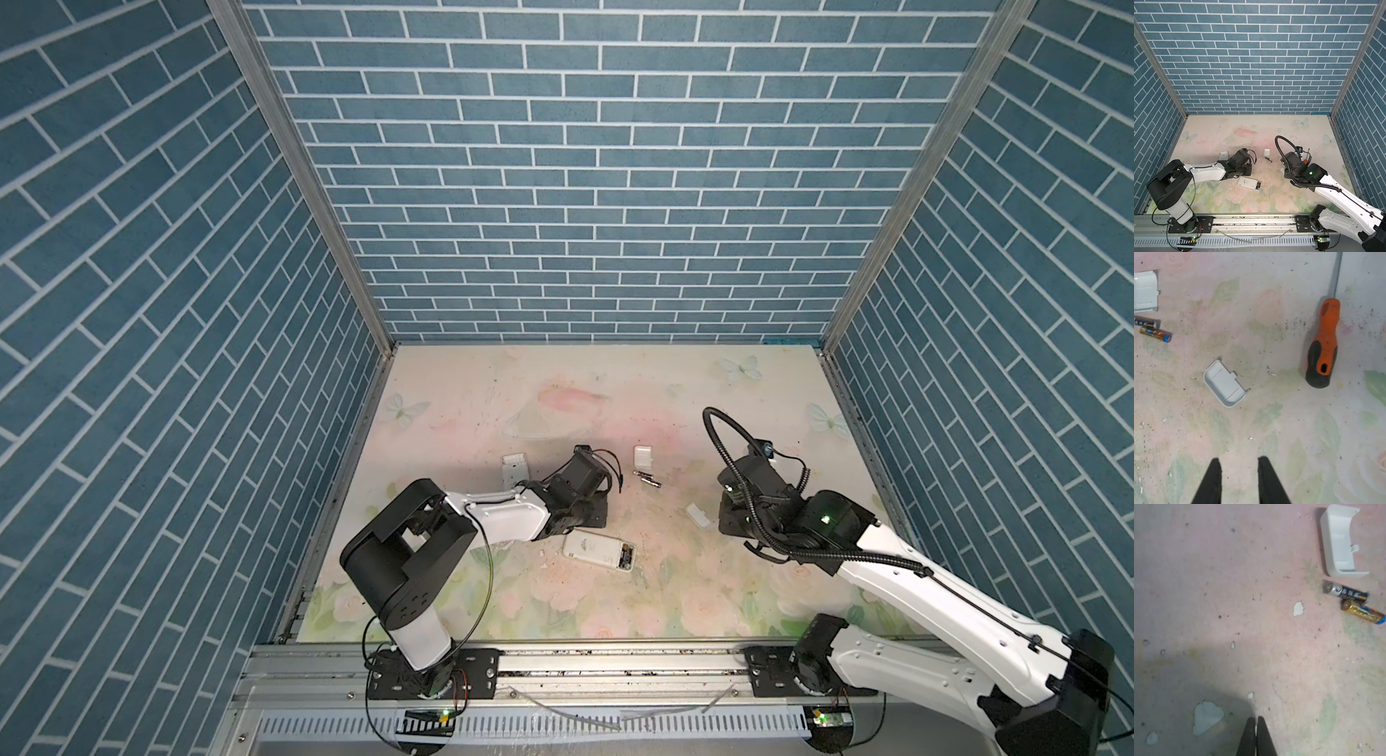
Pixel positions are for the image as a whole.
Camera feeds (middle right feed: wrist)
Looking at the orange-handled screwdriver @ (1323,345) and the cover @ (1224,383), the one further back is the cover.
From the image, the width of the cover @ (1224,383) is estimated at 36 mm.
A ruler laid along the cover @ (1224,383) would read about 57 mm.
